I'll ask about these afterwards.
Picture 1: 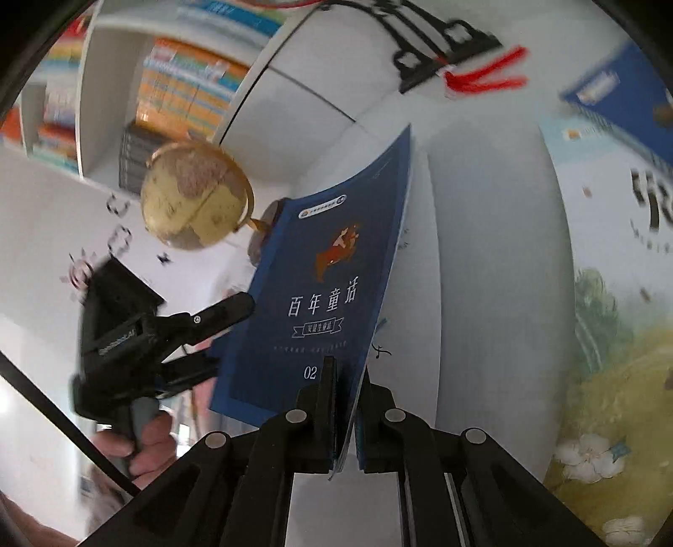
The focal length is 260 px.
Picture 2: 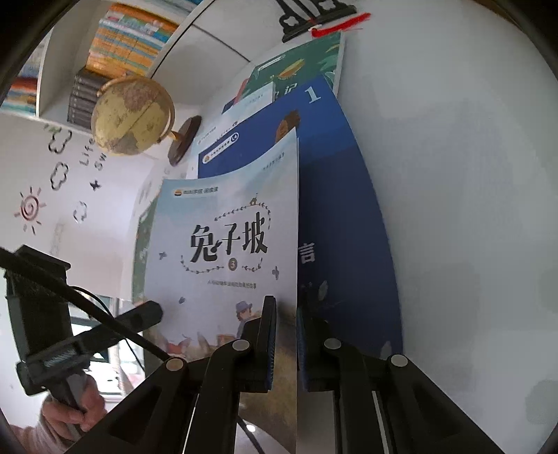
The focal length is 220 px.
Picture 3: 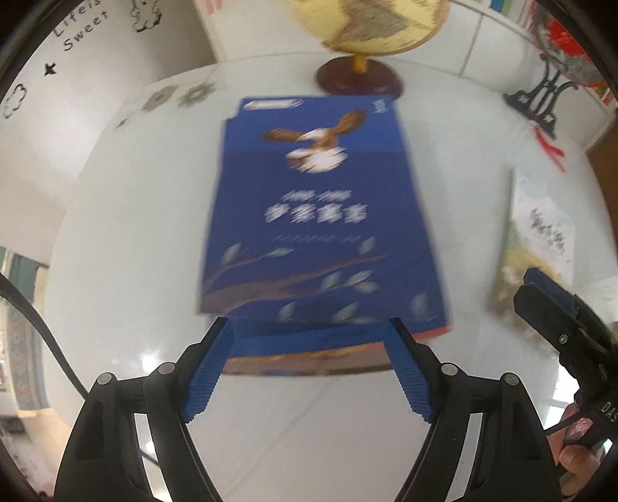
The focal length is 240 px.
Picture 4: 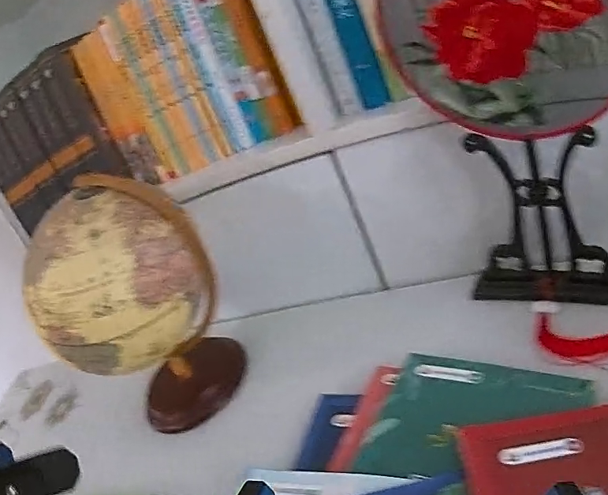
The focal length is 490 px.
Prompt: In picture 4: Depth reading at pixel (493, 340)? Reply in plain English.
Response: Estimated at 405 millimeters.

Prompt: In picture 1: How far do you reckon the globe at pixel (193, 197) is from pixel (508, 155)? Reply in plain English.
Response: Roughly 359 millimeters.

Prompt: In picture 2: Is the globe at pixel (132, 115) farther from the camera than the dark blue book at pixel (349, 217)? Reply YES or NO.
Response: YES

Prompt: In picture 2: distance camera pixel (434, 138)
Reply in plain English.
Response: The depth is 100 millimeters.

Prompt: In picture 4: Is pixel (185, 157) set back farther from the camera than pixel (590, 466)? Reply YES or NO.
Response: YES

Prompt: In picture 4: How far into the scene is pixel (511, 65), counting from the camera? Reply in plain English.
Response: Pixel (511, 65) sits about 335 millimeters away.

